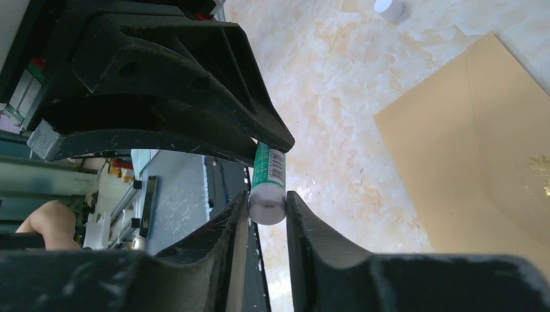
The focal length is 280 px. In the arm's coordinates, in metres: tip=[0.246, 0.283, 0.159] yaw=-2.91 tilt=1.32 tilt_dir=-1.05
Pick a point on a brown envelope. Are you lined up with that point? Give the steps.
Brown envelope: at (464, 127)
Where the gripper would land if lowered vertically: (267, 196)
Gap right in the image: about 0.065 m
Gap up in the image: about 0.063 m
Image right, in the arm's axes = (cos(yaw), sin(yaw)) = (cos(-2.91), sin(-2.91)) = (-0.973, -0.230)
Image up, in the arm's axes = (-sin(yaw), cos(yaw)) = (0.230, -0.973)
Move = gap right * image right + gap up * image up = 0.065 * (-0.973, -0.230) + 0.063 * (0.230, -0.973) = (-0.049, -0.076) m
New position = tip + move = (0.246, 0.283) + (-0.049, -0.076) = (0.197, 0.207) m
Length of the move = sqrt((-0.049)^2 + (-0.076)^2) = 0.090 m
Lined up (within 0.02 m)? 0.090 >= 0.02, so no
